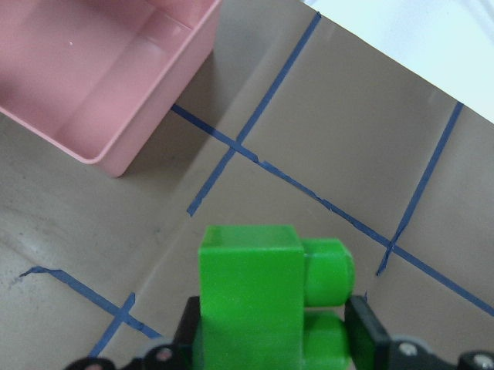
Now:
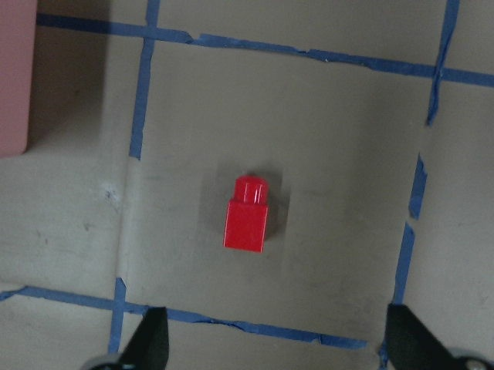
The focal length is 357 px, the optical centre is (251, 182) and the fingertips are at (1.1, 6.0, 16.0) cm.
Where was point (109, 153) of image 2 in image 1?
[174, 203]
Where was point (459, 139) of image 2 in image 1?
[392, 293]
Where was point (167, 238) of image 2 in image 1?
[182, 278]
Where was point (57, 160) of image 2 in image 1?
[136, 193]
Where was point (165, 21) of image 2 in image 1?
[247, 143]
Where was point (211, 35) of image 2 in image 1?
[270, 164]
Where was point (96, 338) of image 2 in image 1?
[89, 335]
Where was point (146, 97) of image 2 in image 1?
[214, 180]
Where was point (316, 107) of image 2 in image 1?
[314, 234]
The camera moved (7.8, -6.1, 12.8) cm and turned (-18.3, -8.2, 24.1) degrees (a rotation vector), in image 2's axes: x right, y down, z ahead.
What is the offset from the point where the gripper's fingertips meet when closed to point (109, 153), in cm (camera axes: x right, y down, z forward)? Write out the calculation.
Match in image 1: (174, 203)
Lens distortion: small
With the camera's turn undone = (174, 203) rotated by (18.3, 8.2, -24.1) degrees = (215, 110)
Disparity in x = 215 - 109 = 106 px
Pixels from centre = 215 - 251 = -36 px
Depth = (focal length × move right - pixels from centre × move ahead) / disparity = (357 × 7.8 - (-36) × 12.8) / 106 = (2784.6 - (-460.8)) / 106 = 3245.4 / 106 = 30.6 cm
Right of the camera = (x - centre x) × depth / focal length = (109 - 251) × 30.6 / 357 = -12.2 cm
Down from the camera = (y - centre y) × depth / focal length = (153 - 182) × 30.6 / 357 = -2.5 cm
From the fingertips = (right, down, depth) - fingertips = (-12.2, -2.5, 30.6) - (1.1, 6.0, 16.0) = (-13.3, -8.5, 14.6) cm
Between the fingers? no
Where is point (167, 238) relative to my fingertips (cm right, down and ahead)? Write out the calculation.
Match in image 1: (182, 278)
Lens distortion: small
With the camera's turn undone = (182, 278) rotated by (18.3, 8.2, -24.1) degrees = (254, 173)
Disparity in x = 254 - 167 = 87 px
Pixels from centre = 254 - 251 = 3 px
Depth = (focal length × move right - pixels from centre × move ahead) / disparity = (357 × 7.8 - 3 × 12.8) / 87 = (2784.6 - 38.4) / 87 = 2746.2 / 87 = 31.6 cm
Right of the camera = (x - centre x) × depth / focal length = (167 - 251) × 31.6 / 357 = -7.4 cm
Down from the camera = (y - centre y) × depth / focal length = (238 - 182) × 31.6 / 357 = 5.0 cm
From the fingertips = (right, down, depth) - fingertips = (-7.4, 5.0, 31.6) - (1.1, 6.0, 16.0) = (-8.5, -1.0, 15.6) cm
Between the fingers? no
